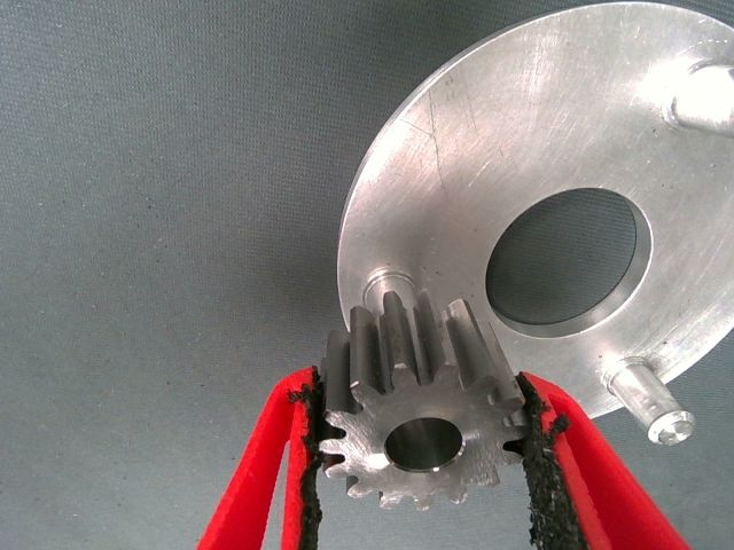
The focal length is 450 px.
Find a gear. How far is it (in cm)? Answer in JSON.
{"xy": [424, 401], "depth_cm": 8.1}
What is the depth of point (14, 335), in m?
0.14
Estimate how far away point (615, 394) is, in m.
0.15
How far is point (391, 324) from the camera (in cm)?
8.8
